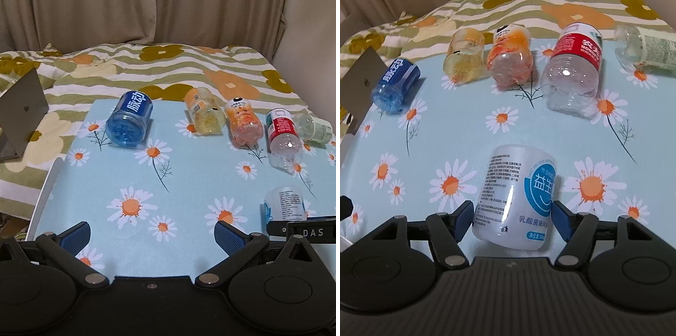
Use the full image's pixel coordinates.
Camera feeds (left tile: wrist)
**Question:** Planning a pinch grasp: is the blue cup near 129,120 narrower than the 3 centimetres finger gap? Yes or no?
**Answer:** no

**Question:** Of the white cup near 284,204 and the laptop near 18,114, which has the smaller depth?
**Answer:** the white cup

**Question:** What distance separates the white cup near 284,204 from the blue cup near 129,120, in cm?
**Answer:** 25.4 centimetres

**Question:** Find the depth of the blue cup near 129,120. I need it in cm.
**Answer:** 28.3 centimetres

